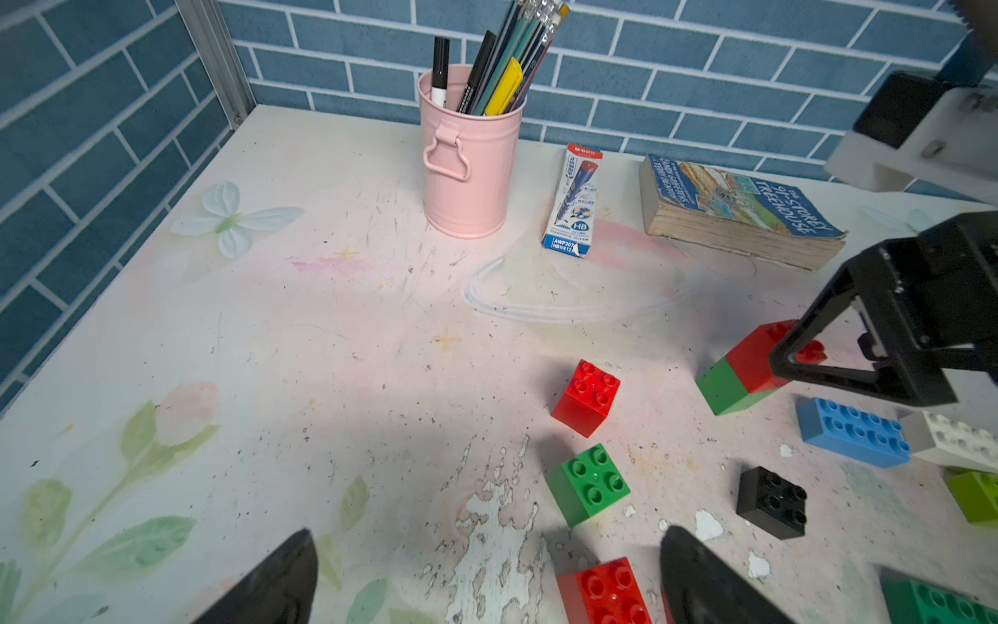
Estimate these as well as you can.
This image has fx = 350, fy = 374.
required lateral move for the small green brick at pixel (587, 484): right
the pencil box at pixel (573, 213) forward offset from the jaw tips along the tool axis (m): 0.35
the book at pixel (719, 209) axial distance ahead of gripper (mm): 348
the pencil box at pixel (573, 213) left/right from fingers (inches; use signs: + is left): -4
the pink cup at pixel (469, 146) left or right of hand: left
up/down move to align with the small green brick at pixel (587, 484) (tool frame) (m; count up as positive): -0.09
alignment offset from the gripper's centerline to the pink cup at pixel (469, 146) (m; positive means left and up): [0.02, 0.09]
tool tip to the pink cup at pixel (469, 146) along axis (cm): 28
